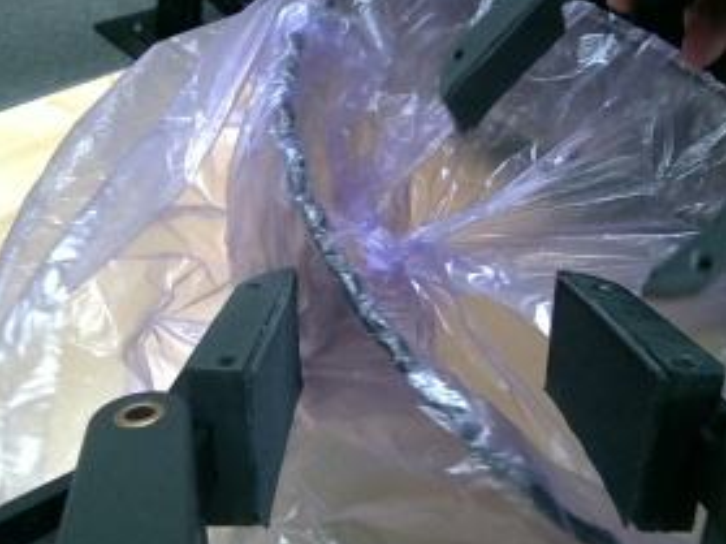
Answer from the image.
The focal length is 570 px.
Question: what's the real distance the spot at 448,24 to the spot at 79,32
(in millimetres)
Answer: 1663 millimetres

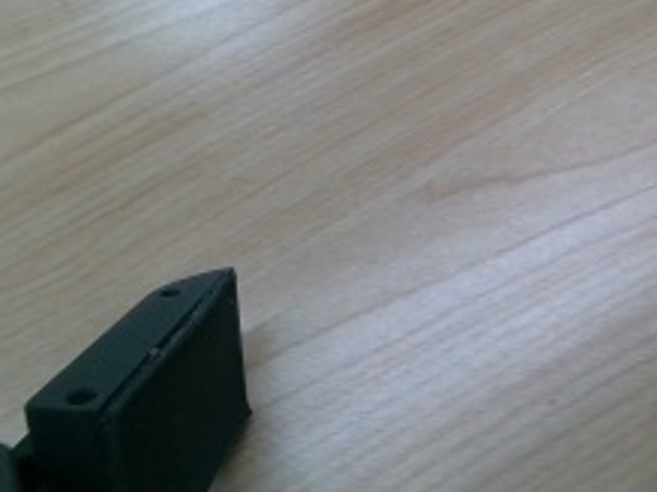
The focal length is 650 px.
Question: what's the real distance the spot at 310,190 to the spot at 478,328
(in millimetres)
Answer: 40 millimetres

